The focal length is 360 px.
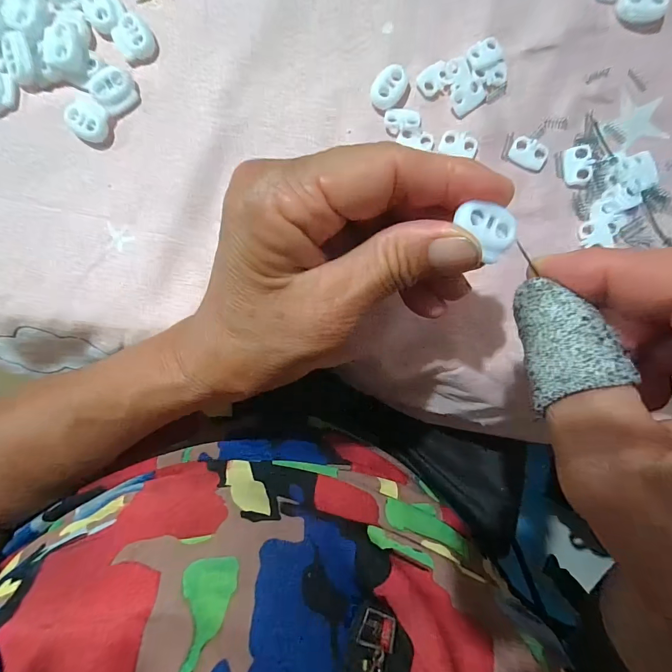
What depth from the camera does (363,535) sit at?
16.2 cm

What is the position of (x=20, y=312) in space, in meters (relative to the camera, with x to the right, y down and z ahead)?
(-0.172, -0.012, 0.197)

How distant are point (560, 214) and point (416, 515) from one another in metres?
0.178

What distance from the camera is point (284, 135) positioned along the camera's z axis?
19.5 cm

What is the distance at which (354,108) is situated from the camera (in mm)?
193

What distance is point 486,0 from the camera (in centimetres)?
19.1

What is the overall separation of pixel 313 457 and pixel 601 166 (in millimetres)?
214

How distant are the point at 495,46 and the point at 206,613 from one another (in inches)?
10.83

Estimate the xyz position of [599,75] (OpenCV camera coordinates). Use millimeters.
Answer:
(133, -132, 189)

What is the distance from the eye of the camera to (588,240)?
18.9cm

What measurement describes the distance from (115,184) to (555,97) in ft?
0.764

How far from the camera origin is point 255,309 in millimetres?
124

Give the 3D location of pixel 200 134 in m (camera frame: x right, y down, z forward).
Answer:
(-0.071, -0.105, 0.193)

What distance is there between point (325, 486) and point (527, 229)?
17.0 cm

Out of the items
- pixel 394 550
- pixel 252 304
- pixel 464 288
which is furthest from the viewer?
pixel 394 550

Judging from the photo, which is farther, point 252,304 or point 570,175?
point 570,175

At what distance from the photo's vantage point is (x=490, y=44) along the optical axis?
18.8 cm

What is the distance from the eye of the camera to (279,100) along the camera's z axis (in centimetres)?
19.4

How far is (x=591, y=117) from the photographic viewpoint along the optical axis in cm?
18.9

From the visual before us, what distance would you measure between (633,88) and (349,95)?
0.145m

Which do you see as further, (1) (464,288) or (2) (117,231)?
(2) (117,231)

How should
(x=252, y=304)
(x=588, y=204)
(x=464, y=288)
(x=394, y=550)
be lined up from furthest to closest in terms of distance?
1. (x=588, y=204)
2. (x=394, y=550)
3. (x=464, y=288)
4. (x=252, y=304)

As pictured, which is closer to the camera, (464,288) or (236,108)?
(464,288)
